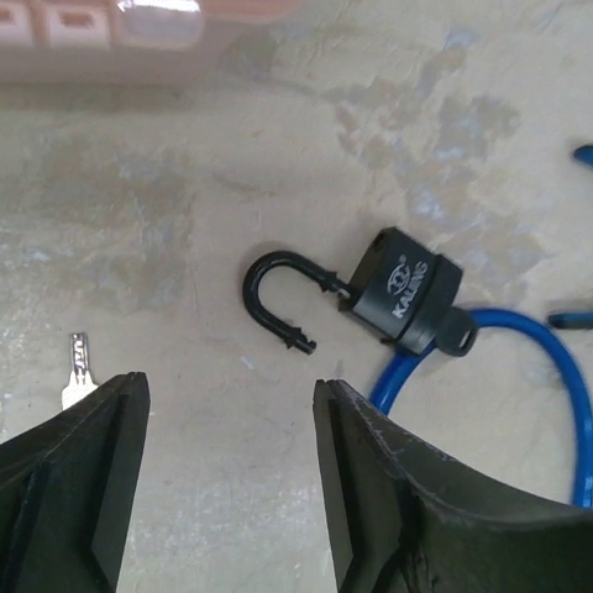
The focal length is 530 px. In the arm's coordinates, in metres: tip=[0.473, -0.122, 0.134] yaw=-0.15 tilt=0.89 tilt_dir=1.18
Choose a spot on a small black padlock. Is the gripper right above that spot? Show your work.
Small black padlock: at (398, 293)
Where the gripper would land: (171, 351)
Gap right in the picture ≈ 0.113 m
Gap up in the picture ≈ 0.030 m
Picture right, in the arm's axes = (cos(yaw), sin(yaw)) = (cos(-0.15), sin(-0.15)) = (0.989, -0.149)
Picture up, in the arm's axes = (-sin(yaw), cos(yaw)) = (0.149, 0.989)
Move = gap right * picture right + gap up * picture up = 0.113 * (0.989, -0.149) + 0.030 * (0.149, 0.989) = (0.116, 0.013) m
Target = tip + move = (0.473, -0.122) + (0.116, 0.013) = (0.589, -0.109) m
Length of the move = sqrt(0.116^2 + 0.013^2) = 0.117 m
Lined up (within 0.02 m)? 0.117 >= 0.02, so no
